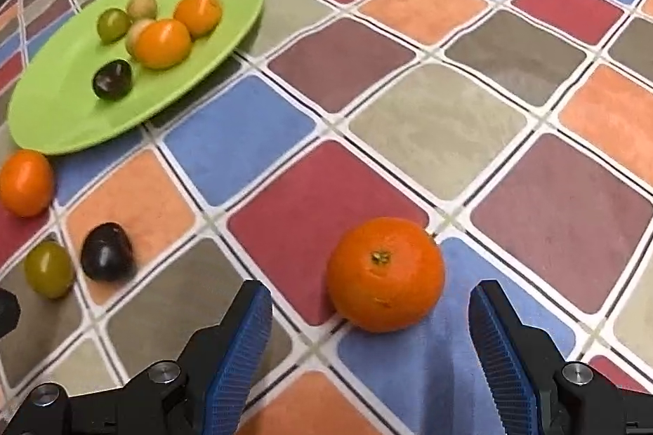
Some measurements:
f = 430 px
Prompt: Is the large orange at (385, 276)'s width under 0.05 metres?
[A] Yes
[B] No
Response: A

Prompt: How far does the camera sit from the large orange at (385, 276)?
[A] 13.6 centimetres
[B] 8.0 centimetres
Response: A

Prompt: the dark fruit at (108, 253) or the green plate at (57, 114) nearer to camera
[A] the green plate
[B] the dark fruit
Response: B

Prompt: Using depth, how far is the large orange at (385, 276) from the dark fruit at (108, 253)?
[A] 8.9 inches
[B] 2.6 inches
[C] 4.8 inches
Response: C

